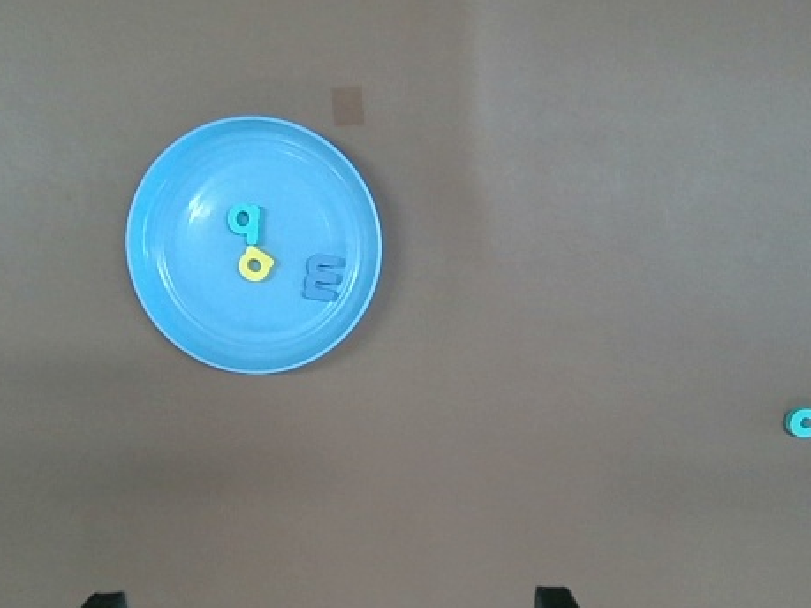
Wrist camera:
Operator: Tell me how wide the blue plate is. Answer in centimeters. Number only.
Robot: 19.8
